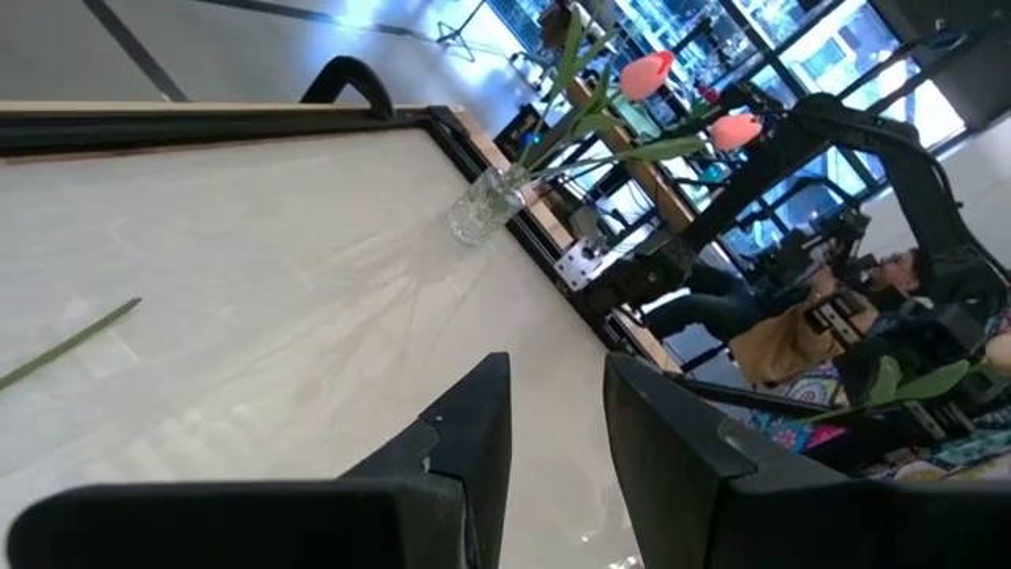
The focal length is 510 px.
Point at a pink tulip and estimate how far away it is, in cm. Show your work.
Pixel: (643, 73)
Edges: (620, 89), (671, 63)
Span in pixels = √((671 − 620)² + (89 − 63)²) = 57 px
Real span ≈ 4.4 cm
Depth = focal length × real span / span in pixels = 510 × 4.4 / 57 = 39.4 cm
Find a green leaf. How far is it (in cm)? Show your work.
Pixel: (935, 384)
Edges: (901, 399), (969, 367)
Span in pixels = √((969 − 901)² + (399 − 367)²) = 75 px
Real span ≈ 7.3 cm
Depth = focal length × real span / span in pixels = 510 × 7.3 / 75 = 49.6 cm
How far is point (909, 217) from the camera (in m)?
0.567
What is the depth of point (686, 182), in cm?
212.7
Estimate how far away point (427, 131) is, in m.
0.739
